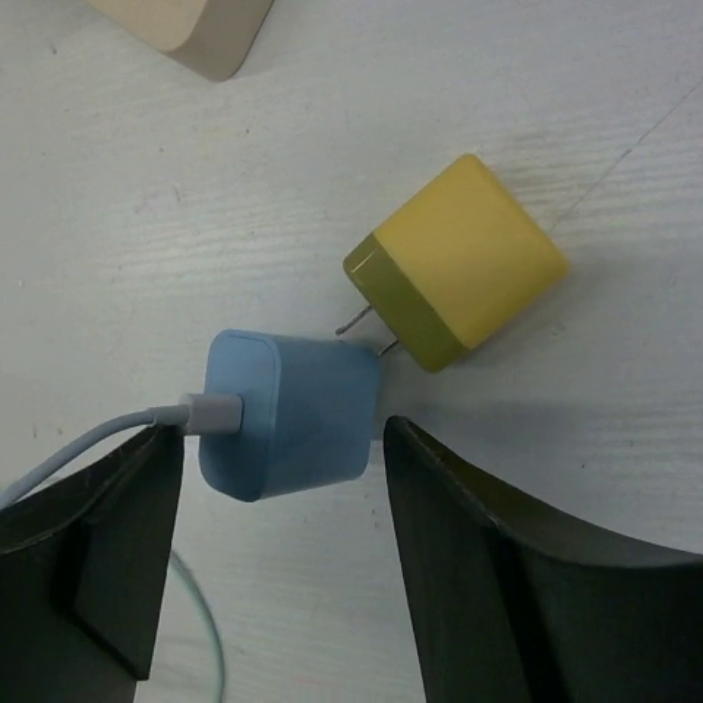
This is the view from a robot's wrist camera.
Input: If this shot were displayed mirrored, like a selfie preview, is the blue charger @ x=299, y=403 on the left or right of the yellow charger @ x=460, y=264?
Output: Right.
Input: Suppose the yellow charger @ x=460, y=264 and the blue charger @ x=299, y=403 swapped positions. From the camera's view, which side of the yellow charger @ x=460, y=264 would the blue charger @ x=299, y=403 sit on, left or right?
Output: Right.
